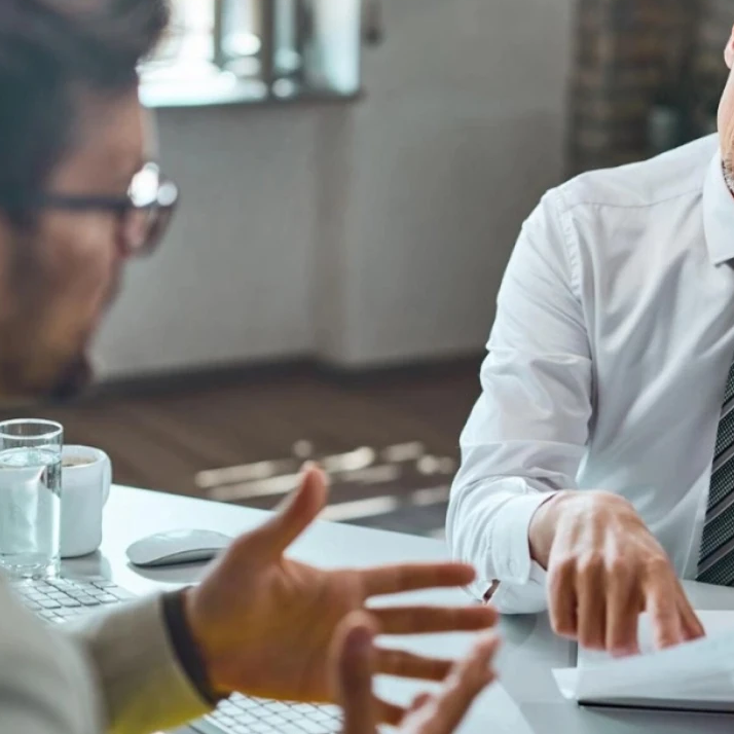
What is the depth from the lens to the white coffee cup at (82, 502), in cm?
159.4
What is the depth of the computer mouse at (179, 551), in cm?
159.6
